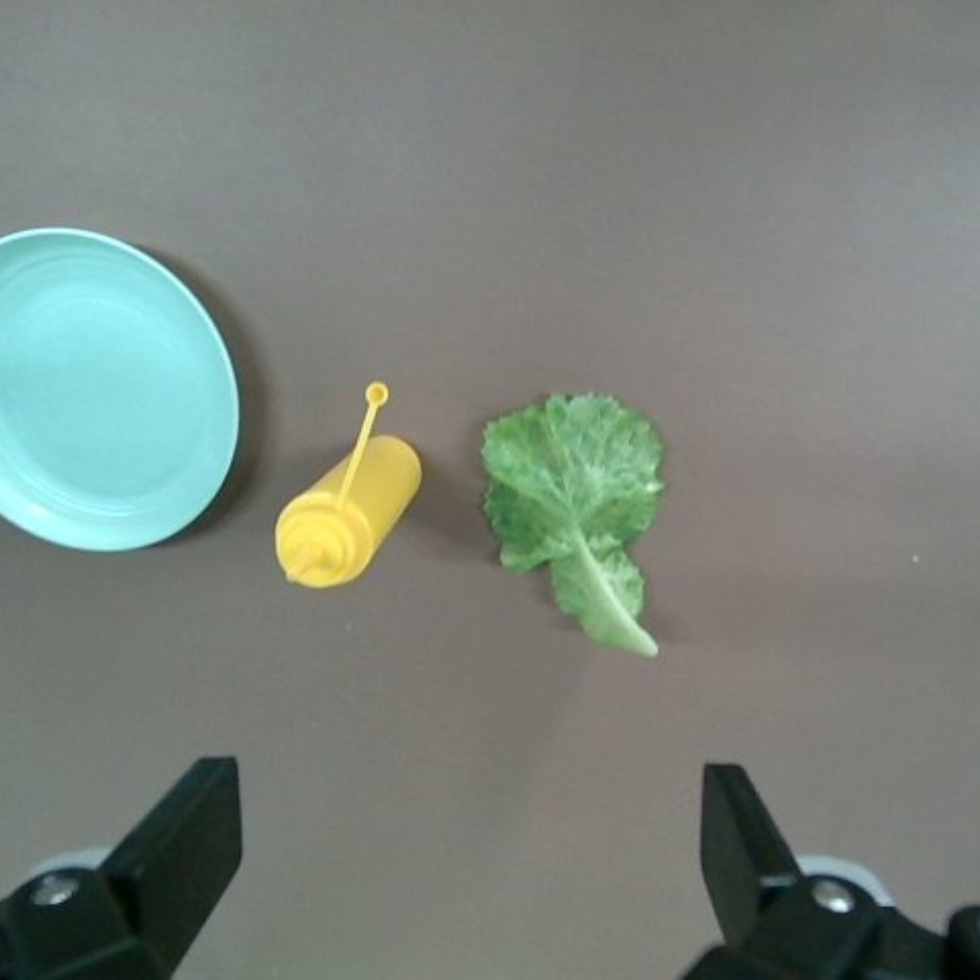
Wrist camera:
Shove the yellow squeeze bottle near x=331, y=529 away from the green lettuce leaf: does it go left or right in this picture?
Left
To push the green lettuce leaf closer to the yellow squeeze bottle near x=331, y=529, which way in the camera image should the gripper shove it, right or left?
Left
